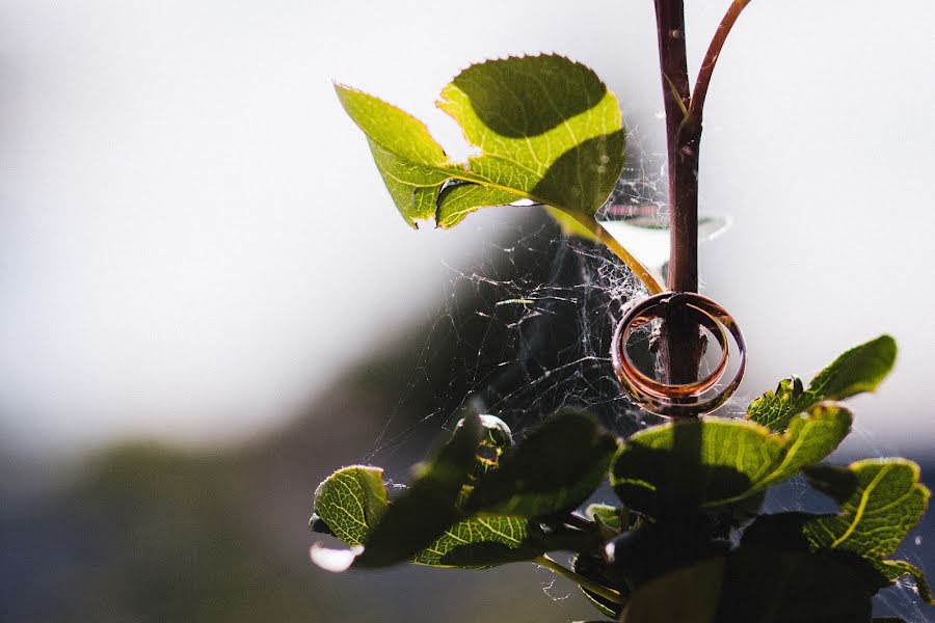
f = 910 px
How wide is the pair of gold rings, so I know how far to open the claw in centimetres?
2.2 cm
